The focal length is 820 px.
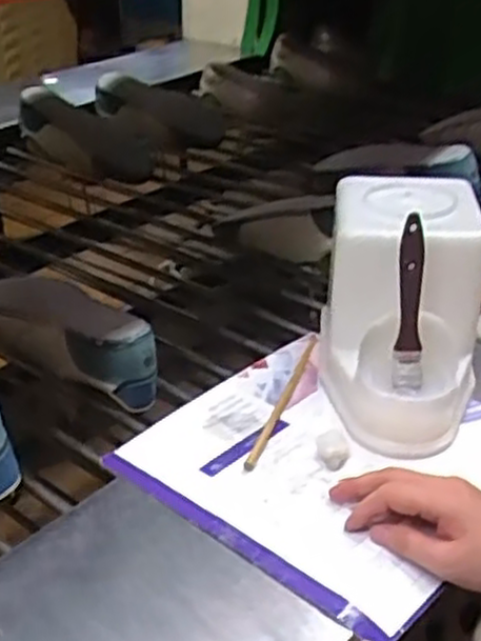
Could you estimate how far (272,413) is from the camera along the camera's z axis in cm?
74.7

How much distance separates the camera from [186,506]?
0.64m

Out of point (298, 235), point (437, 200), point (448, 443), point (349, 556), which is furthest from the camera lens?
point (298, 235)

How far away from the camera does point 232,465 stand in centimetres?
68.1

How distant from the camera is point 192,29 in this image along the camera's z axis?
2.31 meters

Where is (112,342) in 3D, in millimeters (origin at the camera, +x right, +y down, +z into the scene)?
(-128, 22, 808)

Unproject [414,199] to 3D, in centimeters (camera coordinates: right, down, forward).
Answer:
(16.5, -11.4, 80.2)

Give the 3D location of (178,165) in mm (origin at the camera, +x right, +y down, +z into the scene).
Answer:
(-125, -307, 1662)

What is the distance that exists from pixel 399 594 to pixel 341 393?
0.704ft

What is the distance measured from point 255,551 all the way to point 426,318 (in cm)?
25.3

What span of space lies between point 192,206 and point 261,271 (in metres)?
0.50

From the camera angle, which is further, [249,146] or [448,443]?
[249,146]

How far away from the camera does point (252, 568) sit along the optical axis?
58.2 cm

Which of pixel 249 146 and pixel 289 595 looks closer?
pixel 289 595

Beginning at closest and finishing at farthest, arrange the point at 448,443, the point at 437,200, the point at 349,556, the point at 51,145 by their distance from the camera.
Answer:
the point at 349,556
the point at 448,443
the point at 437,200
the point at 51,145

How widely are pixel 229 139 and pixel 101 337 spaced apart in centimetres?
112.1

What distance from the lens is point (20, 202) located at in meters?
1.43

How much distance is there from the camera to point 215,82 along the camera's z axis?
197.4cm

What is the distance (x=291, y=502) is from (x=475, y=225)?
0.29 meters

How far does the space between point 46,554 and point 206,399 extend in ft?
0.75

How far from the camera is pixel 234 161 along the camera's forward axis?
181.3cm

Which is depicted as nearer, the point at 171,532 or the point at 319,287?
the point at 171,532

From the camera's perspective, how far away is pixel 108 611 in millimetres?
557
